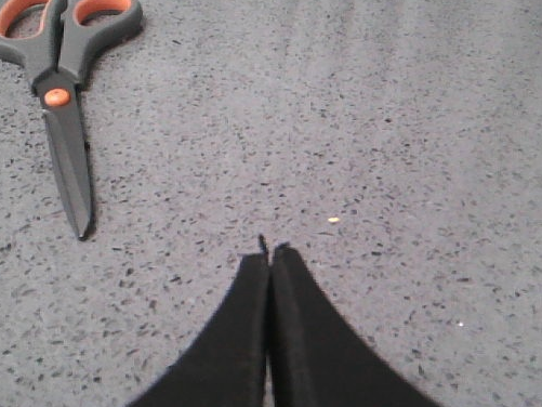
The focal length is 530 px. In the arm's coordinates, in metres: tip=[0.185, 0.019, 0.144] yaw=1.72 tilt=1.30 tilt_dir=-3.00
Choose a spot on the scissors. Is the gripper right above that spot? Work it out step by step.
Scissors: at (56, 55)
Going straight down, the gripper lands at: (276, 382)
Error right in the image ≈ -0.105 m
Error up in the image ≈ 0.165 m
Image right, in the arm's axes = (cos(yaw), sin(yaw)) = (cos(1.72), sin(1.72)) = (-0.149, 0.989)
Image up, in the arm's axes = (-sin(yaw), cos(yaw)) = (-0.989, -0.149)
Move = error right · image right + error up · image up = -0.105 · (-0.149, 0.989) + 0.165 · (-0.989, -0.149) = (-0.148, -0.128) m
Target = tip + move = (0.185, 0.019) + (-0.148, -0.128) = (0.037, -0.109) m
Length of the move = √((-0.148)² + (-0.128)²) = 0.196 m
Lined up (within 0.02 m)? 0.196 ≥ 0.02, so no
